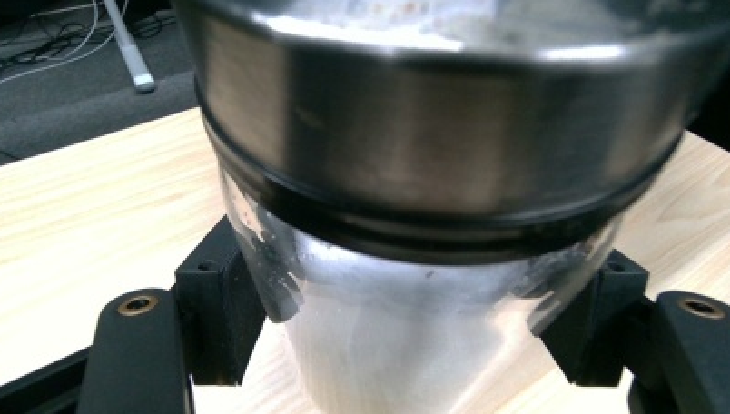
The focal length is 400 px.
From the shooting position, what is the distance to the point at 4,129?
1.30 m

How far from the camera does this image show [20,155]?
122.5 cm

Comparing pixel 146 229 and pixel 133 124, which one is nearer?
pixel 146 229

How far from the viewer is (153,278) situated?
0.29 metres

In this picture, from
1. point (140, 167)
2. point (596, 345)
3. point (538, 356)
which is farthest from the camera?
point (140, 167)

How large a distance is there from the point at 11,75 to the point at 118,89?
47.0 cm

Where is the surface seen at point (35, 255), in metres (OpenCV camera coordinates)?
(-0.251, 0.037, 0.293)

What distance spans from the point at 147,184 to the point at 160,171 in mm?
17

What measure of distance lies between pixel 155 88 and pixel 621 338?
172.9cm

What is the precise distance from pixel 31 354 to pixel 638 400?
12.99 inches

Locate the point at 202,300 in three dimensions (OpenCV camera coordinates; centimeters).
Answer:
(-3.0, 1.8, 7.3)

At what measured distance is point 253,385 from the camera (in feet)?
0.81

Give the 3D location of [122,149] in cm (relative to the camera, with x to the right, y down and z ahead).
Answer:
(-22.5, -5.3, 36.0)

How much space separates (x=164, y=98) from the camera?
1.45 meters

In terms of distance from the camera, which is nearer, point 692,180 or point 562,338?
point 562,338

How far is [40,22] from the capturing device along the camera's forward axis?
1699 millimetres

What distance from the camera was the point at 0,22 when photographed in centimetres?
156.0

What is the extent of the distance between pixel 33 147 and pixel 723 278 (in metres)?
1.67

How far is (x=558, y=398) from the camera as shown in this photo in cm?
24.7

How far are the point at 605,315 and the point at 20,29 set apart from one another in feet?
7.67

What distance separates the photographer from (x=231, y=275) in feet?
0.25

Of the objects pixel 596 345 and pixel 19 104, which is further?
pixel 19 104

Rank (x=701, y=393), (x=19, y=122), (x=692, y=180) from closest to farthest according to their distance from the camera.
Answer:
(x=701, y=393) < (x=692, y=180) < (x=19, y=122)
